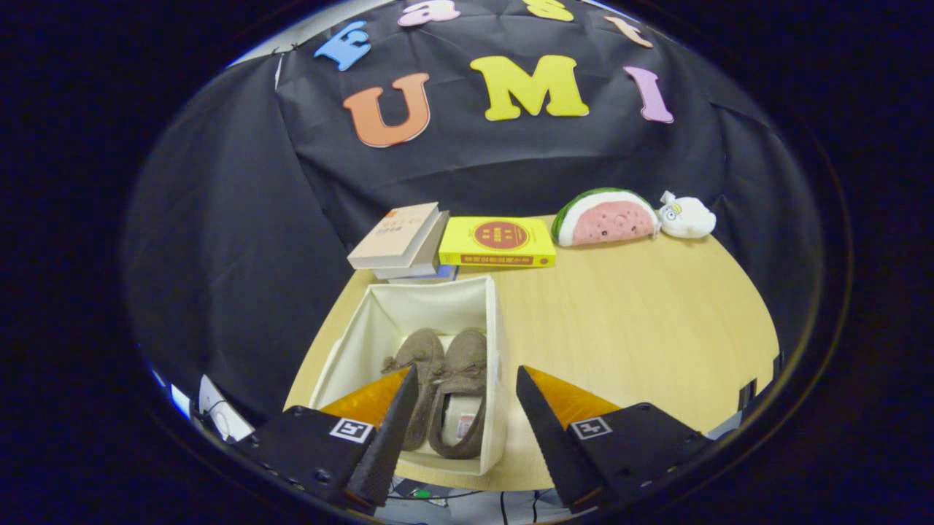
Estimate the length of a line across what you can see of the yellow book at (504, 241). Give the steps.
True size ~ 26.6 cm
Opposite edges: (442, 240), (552, 243)
Size in pixels = sqrt((552 - 442)**2 + (243 - 240)**2) = 110 px
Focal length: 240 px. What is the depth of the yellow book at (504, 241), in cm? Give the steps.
Depth = focal length * true size / size in pixels = 240 * 26.6 / 110 = 58.0 cm
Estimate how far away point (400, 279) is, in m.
0.54
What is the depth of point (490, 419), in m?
0.14
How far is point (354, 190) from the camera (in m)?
0.80
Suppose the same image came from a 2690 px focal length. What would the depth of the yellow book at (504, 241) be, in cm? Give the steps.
Depth = focal length * true size / size in pixels = 2690 * 26.6 / 110 = 650.5 cm
